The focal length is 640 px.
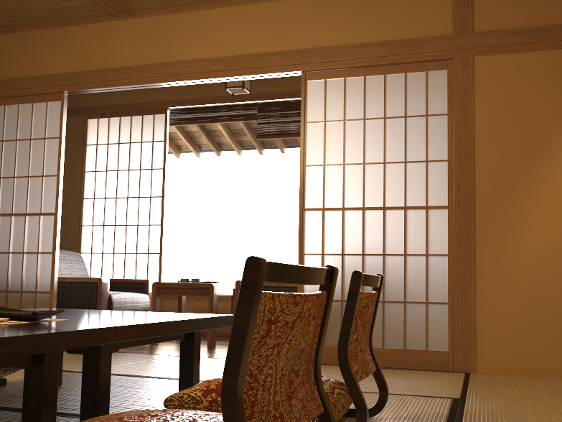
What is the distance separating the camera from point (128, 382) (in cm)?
313

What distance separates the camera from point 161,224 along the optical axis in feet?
21.0

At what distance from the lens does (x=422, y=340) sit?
6981mm

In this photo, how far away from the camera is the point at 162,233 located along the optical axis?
6.38m

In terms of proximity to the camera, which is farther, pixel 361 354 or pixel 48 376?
pixel 361 354

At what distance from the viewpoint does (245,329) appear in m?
1.17

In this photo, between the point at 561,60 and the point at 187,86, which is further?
the point at 187,86

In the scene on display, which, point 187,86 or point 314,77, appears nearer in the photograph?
point 314,77

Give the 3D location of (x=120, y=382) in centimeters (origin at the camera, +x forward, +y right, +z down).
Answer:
(312, -79, 85)

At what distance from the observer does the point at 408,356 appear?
3.91m

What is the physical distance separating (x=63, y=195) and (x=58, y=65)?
2.18m

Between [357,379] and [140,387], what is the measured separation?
4.40 ft

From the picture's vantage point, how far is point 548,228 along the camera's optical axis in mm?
3737

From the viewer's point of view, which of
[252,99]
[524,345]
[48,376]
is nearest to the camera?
[48,376]

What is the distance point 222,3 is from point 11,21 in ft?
5.71

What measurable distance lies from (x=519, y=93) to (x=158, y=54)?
251 centimetres

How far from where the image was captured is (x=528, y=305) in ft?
12.2

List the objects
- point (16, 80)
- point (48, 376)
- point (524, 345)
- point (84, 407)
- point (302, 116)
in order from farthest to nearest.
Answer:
1. point (16, 80)
2. point (302, 116)
3. point (524, 345)
4. point (84, 407)
5. point (48, 376)

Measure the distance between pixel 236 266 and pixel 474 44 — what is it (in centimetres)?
914

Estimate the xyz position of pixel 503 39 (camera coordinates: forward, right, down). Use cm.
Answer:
(393, 136, -105)

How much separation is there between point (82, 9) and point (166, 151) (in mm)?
1967

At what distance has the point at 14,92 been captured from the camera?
198 inches

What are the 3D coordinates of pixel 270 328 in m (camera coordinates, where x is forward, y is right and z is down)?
(1.26, -0.02, 0.23)
